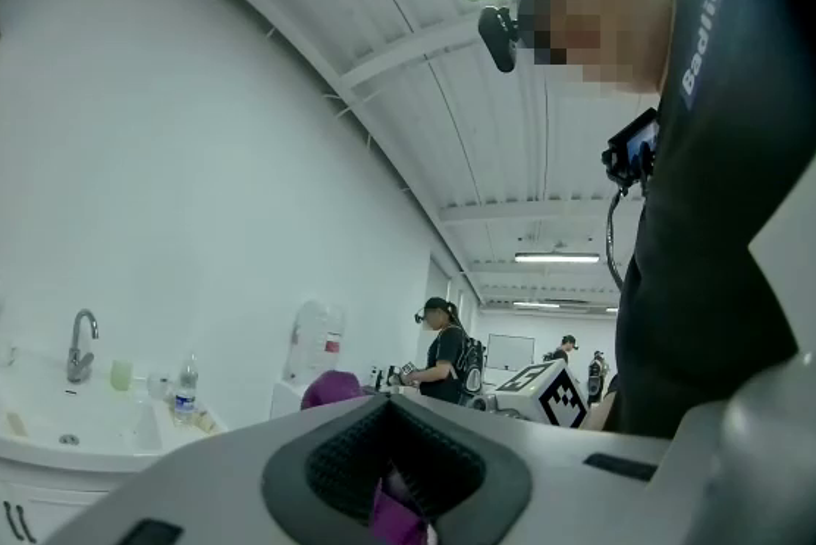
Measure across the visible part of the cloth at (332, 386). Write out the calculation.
Actual size ≈ 3.9 cm
Edge pixels: (303, 393), (358, 380)
Apparent size = √((358 − 303)² + (393 − 380)²) = 57 px
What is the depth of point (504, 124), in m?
1.400
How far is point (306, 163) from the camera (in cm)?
123.1
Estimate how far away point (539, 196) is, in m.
2.055
